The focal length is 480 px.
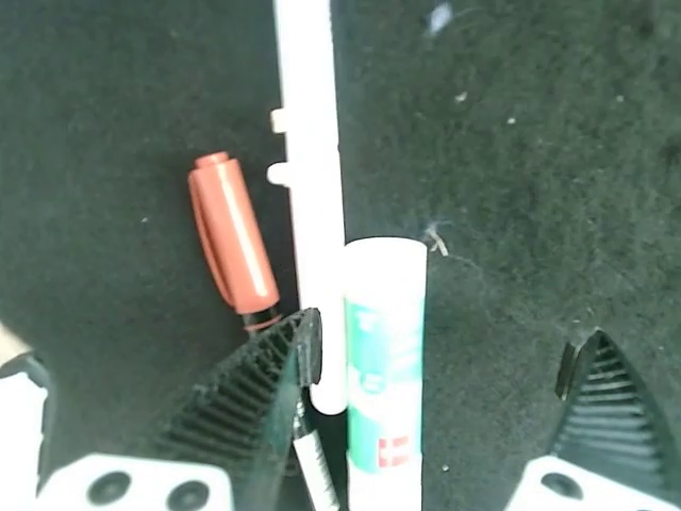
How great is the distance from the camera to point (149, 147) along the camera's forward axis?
0.149m

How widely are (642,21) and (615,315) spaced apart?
0.085 metres

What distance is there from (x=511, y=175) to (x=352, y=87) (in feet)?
0.176

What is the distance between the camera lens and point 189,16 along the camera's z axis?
14.1 centimetres

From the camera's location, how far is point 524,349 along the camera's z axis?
0.155m

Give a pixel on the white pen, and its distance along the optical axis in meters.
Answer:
(311, 181), 0.133 meters

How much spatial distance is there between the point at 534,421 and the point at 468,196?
0.253 ft

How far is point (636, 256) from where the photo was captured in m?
0.146

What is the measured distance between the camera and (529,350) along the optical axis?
0.155m

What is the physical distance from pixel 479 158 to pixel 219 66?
81mm

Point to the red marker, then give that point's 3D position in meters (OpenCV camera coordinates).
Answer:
(232, 243), at (-0.031, -0.001, 0.144)

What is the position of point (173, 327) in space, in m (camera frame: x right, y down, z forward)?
(-0.053, 0.026, 0.160)

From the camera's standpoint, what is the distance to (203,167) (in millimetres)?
141

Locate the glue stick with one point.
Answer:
(383, 373)

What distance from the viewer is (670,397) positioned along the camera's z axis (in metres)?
0.152

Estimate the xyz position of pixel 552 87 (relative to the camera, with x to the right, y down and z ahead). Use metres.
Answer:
(0.062, -0.046, 0.139)

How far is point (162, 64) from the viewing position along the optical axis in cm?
14.4
